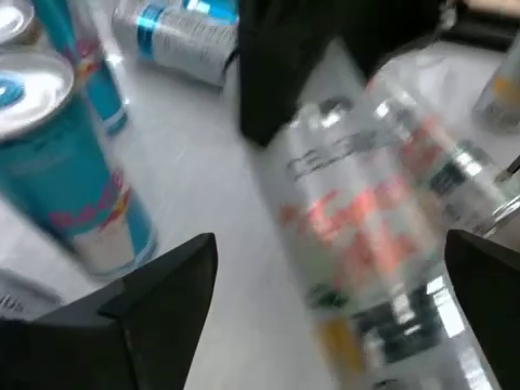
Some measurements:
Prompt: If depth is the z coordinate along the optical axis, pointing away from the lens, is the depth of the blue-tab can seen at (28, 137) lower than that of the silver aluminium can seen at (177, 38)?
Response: yes

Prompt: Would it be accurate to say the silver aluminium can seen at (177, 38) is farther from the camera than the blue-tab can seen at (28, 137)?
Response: yes

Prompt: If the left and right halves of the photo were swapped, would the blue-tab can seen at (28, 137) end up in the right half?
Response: yes

